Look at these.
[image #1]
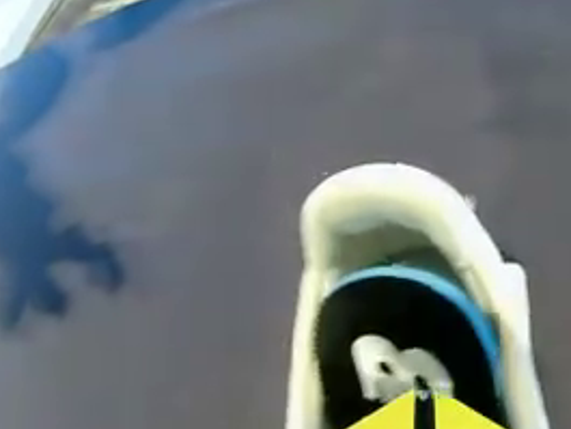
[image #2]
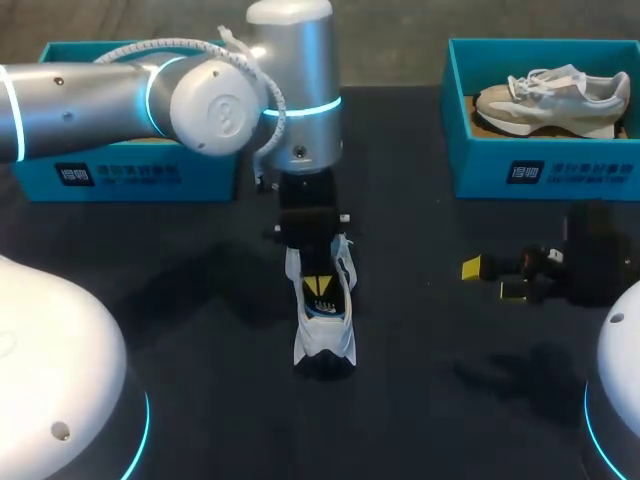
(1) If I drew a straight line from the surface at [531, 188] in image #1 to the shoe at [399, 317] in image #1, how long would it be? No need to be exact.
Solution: I'd say 0.14 metres.
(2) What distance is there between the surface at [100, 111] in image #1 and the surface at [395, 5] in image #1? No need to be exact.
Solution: They're about 0.26 metres apart.
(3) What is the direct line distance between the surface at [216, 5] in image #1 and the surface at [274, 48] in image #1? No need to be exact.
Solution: Close to 0.10 metres.
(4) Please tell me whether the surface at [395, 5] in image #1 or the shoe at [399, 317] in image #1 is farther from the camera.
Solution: The surface at [395, 5] in image #1 is deeper.
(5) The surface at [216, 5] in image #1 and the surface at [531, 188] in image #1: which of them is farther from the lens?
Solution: The surface at [216, 5] in image #1 sits farther back.
